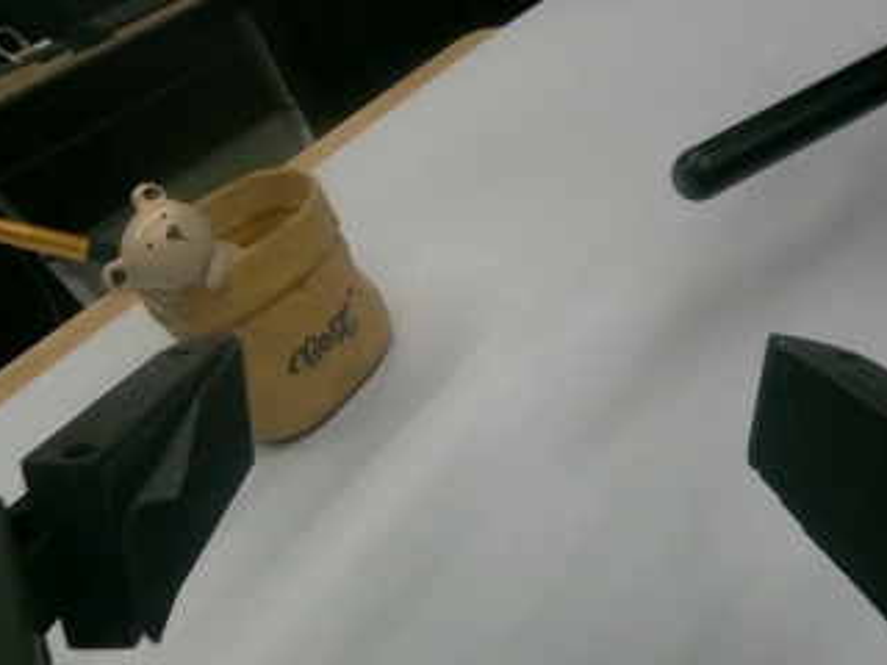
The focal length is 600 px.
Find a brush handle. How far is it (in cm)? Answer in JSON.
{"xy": [827, 106], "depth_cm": 13.1}
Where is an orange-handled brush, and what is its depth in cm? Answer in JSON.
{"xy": [4, 234], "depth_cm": 18.5}
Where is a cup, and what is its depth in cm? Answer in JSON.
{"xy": [300, 320], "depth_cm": 21.4}
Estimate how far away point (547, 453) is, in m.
0.196
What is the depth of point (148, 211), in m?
0.180
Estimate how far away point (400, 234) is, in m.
0.332
